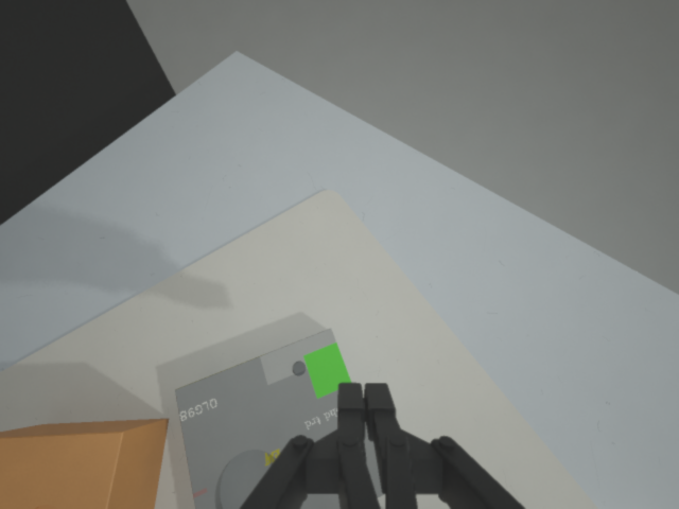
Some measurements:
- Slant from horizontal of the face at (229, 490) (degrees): 0
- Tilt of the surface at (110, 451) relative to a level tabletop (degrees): 0
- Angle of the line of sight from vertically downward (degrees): 22
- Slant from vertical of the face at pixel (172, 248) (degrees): 90
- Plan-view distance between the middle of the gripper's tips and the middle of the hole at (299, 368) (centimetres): 4
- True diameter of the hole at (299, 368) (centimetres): 1
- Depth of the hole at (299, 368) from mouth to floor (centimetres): 1
